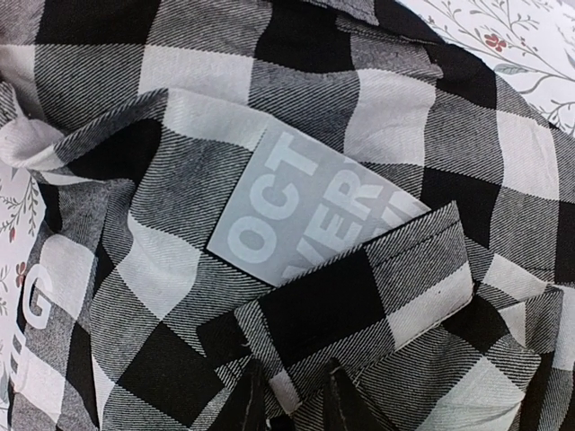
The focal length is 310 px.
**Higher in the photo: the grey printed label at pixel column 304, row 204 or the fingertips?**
The grey printed label at pixel column 304, row 204 is higher in the photo.

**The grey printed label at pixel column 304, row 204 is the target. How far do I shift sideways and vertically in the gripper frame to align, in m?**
In the tool frame, pointing the fingers straight at the grey printed label at pixel column 304, row 204 calls for a shift of 0.004 m right and 0.047 m up.

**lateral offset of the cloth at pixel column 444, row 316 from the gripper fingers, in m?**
I need to move sideways to line up with the cloth at pixel column 444, row 316, and the move is 0.058 m right.

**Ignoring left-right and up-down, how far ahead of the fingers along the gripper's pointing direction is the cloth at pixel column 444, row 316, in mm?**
In the gripper's forward direction, the gap from the tips to the cloth at pixel column 444, row 316 measures 13 mm.

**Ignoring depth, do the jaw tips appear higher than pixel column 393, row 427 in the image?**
Yes.

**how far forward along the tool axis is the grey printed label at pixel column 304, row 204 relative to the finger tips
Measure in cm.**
In the gripper's forward direction, the gap from the tips to the grey printed label at pixel column 304, row 204 measures 3.0 cm.

